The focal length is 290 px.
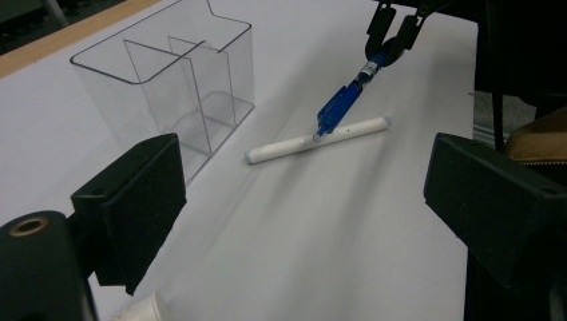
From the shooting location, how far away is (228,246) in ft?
0.68

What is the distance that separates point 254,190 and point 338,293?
0.10m

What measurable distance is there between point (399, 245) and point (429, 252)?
2.1 cm

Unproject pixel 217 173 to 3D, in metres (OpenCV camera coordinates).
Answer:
(-0.057, 0.011, 0.251)

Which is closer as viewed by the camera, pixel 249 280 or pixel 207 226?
pixel 249 280

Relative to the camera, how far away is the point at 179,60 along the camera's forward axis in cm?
18.3

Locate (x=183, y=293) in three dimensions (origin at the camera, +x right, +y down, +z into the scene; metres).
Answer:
(-0.064, 0.085, 0.185)

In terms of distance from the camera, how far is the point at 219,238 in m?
0.21

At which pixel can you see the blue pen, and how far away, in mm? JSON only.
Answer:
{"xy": [341, 104], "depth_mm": 197}

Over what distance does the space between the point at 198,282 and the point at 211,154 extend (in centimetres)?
11.1

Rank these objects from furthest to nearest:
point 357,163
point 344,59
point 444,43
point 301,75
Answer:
point 444,43, point 344,59, point 301,75, point 357,163

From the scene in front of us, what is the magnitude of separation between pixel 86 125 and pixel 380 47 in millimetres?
288

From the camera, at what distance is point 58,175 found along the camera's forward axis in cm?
24.6

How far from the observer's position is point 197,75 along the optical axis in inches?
7.98

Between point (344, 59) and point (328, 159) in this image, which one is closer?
point (328, 159)

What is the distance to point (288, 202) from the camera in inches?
9.11

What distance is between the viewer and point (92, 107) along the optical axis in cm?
30.5

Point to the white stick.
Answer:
(317,139)

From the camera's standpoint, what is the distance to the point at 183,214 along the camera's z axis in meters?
0.22
